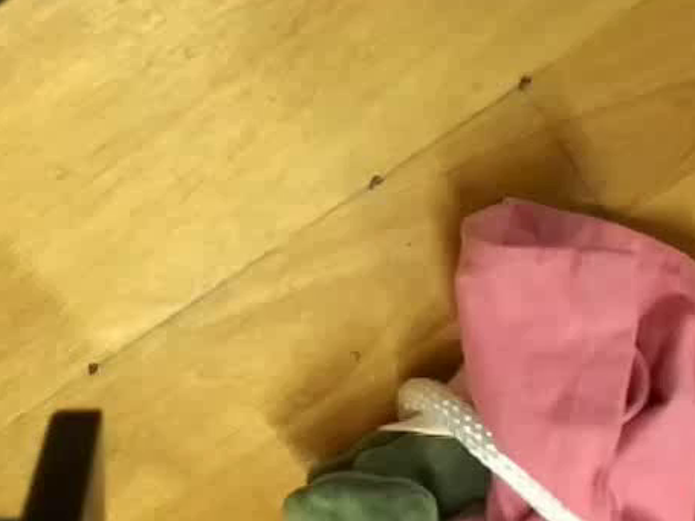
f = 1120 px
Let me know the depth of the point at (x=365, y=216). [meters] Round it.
0.47 meters
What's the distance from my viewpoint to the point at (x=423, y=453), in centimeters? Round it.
47 centimeters
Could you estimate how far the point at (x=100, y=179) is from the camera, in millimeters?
442 millimeters
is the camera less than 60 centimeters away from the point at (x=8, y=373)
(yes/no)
yes
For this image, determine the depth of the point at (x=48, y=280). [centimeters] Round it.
46 centimeters
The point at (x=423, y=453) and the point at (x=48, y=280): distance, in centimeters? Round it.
17 centimeters
